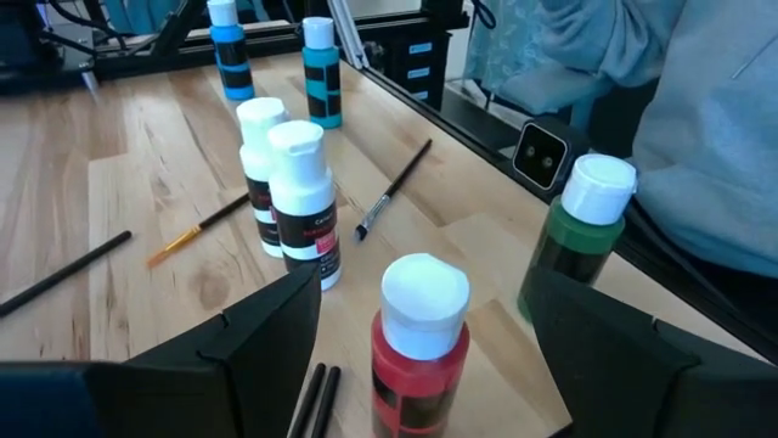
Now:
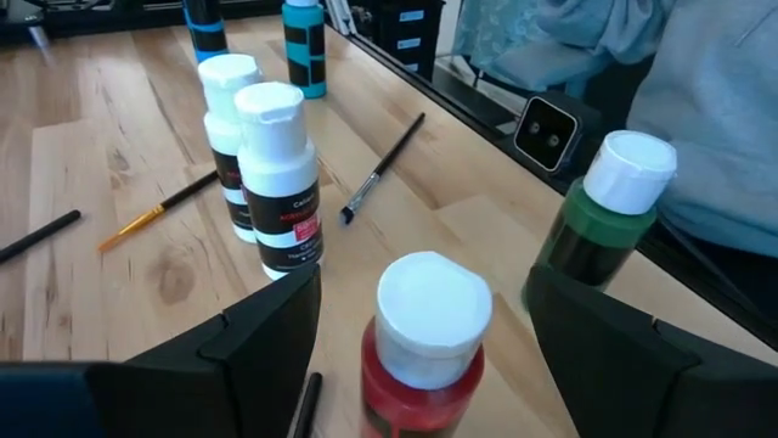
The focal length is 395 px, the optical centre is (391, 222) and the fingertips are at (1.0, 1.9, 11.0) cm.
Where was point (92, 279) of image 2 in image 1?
[144, 289]
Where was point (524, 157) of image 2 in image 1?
[522, 177]
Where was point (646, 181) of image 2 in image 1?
[609, 196]
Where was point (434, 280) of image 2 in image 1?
[425, 273]
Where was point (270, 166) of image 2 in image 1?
[295, 189]
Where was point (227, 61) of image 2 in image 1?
[260, 104]
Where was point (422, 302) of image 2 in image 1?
[416, 291]
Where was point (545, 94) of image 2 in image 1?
[539, 121]
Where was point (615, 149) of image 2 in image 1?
[583, 169]
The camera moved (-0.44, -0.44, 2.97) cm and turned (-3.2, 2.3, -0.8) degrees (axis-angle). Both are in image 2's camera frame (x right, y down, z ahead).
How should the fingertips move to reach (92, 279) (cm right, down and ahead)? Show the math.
Same point in image 1: (144, 289)
Lens distortion: small
With the camera's turn undone = (144, 289) rotated by (3.2, -2.3, 0.8) degrees = (123, 264)
Parallax in x = 123 - 92 = 31 px
Pixels from centre = 123 - 391 = -268 px
Depth = (focal length * move right - pixels from centre * move ahead) / parallax = (395 * (-0.44) - (-268) * 2.97) / 31 = (-173.8 - (-795.96)) / 31 = 622.16 / 31 = 20.1 cm
Right of the camera: about -15.4 cm
Down from the camera: about 2.9 cm
From the fingertips = (right, down, depth) - fingertips = (-15.4, 2.9, 20.1) - (1.0, 1.9, 11.0) = (-16.4, 1.0, 9.1) cm
Between the fingers? no
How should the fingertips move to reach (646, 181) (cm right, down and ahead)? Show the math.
Same point in image 1: (609, 196)
Lens distortion: small
With the camera's turn undone = (609, 196) rotated by (3.2, -2.3, 0.8) degrees = (590, 177)
Parallax in x = 590 - 646 = -56 px
Pixels from centre = 590 - 391 = 199 px
Depth = (focal length * move right - pixels from centre * move ahead) / parallax = (395 * (-0.44) - 199 * 2.97) / (-56) = (-173.8 - 591.03) / (-56) = -764.83 / (-56) = 13.7 cm
Right of the camera = (x - centre x) * depth / focal length = (646 - 391) * 13.7 / 395 = 8.8 cm
Down from the camera = (y - centre y) * depth / focal length = (181 - 222) * 13.7 / 395 = -1.4 cm
From the fingertips = (right, down, depth) - fingertips = (8.8, -1.4, 13.7) - (1.0, 1.9, 11.0) = (7.8, -3.3, 2.7) cm
Between the fingers? no
